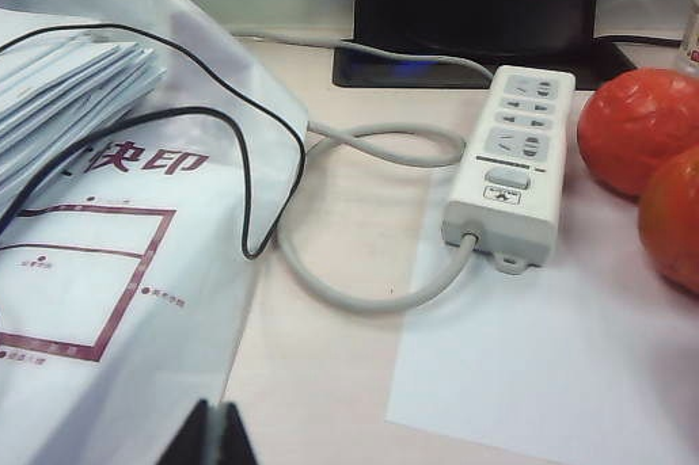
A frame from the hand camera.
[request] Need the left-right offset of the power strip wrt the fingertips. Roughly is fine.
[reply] right: 14 cm
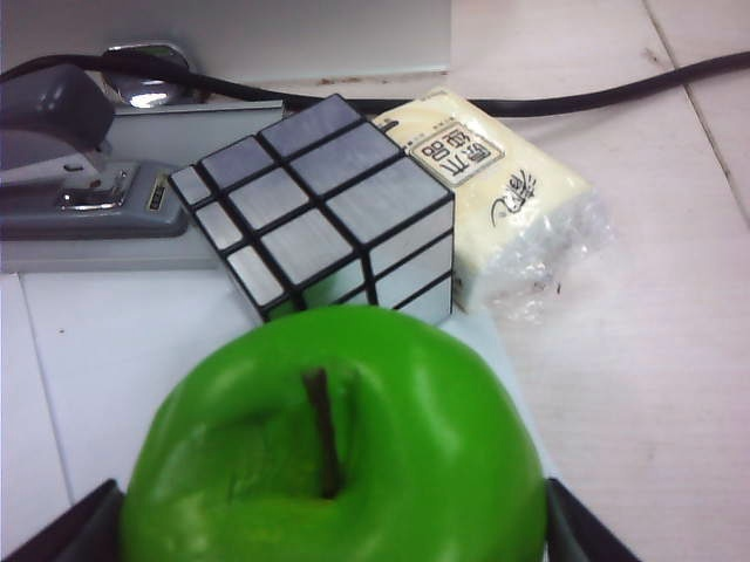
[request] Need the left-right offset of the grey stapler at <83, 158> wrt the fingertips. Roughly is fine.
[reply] left: 10 cm
